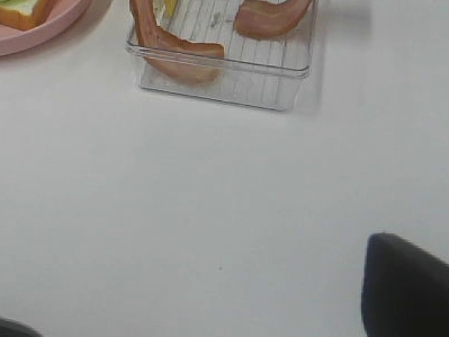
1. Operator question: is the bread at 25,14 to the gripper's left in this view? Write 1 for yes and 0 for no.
1
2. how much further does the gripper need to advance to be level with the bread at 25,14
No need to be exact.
0.37 m.
